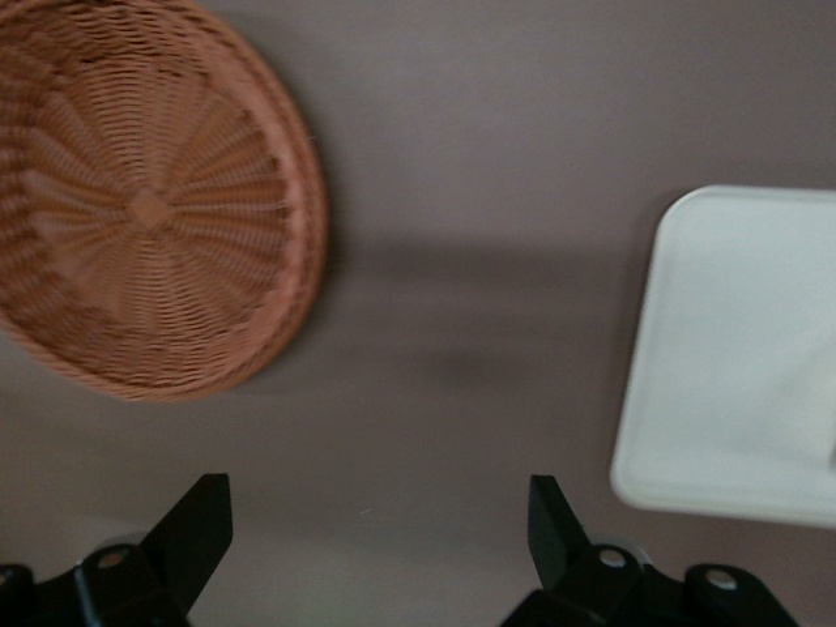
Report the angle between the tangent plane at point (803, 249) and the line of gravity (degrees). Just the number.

89

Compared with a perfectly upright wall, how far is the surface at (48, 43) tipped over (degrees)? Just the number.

34

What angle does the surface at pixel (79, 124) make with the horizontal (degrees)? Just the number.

2

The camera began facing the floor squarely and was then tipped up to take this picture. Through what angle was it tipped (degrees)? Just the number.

19

